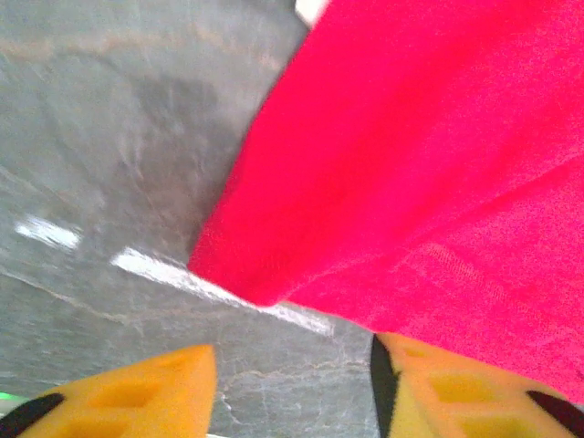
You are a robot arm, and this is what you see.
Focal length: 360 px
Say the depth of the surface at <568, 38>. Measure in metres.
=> 0.174
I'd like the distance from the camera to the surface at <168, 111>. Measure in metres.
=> 0.139
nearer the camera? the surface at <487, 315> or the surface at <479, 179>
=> surface at <479, 179>
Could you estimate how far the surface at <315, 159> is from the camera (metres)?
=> 0.159
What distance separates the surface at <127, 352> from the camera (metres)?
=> 0.163
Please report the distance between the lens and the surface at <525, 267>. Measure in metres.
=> 0.214
